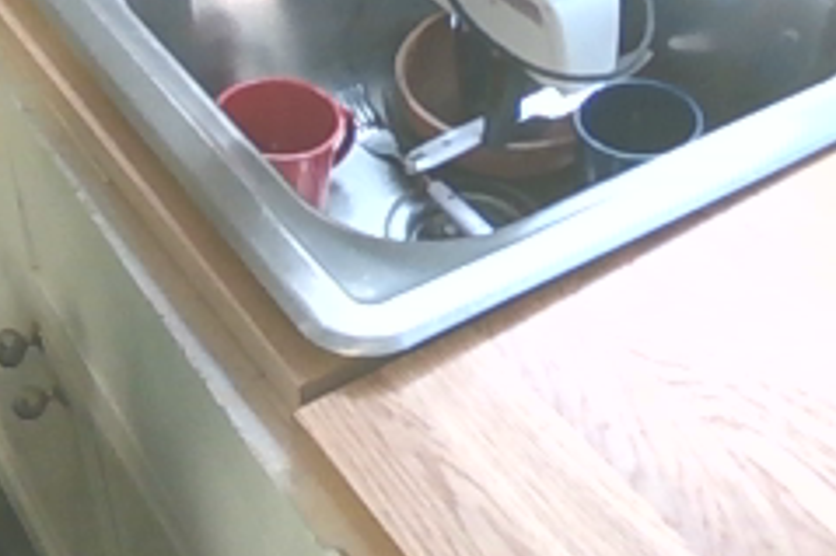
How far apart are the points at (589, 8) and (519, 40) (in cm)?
6.2
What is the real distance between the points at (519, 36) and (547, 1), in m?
0.057
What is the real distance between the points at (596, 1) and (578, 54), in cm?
3.2
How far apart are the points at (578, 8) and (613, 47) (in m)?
0.041
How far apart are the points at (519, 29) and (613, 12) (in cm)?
6.2
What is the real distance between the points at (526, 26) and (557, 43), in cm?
3.7
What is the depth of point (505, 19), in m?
0.846
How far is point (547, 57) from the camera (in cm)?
81.9
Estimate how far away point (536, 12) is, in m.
0.817
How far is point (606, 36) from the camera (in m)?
0.806
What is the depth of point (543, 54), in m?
0.821
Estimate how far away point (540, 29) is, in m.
0.816
